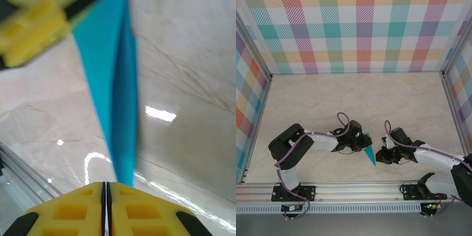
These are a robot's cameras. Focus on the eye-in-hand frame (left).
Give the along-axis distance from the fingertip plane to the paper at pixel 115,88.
~4 cm
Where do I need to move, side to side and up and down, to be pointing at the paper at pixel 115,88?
1 cm to the right, 4 cm up
